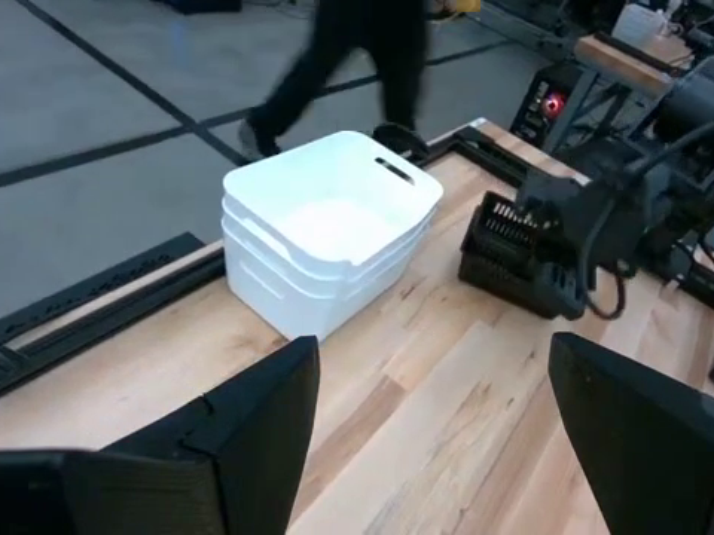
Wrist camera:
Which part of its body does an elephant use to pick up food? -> An elephant picks up food with its trunk.
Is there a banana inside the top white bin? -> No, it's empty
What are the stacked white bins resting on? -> A wooden tabletop
Give me the range from the camera to the black basket located at x=519, y=253. -> Close to 553 mm.
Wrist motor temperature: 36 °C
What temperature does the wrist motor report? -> 36 °C
Taking depth into account, what's the distance between the point at x=192, y=367 and the point at x=615, y=396? -> Straight line: 404 mm.
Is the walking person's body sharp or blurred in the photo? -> The person is blurred, most likely from moving.
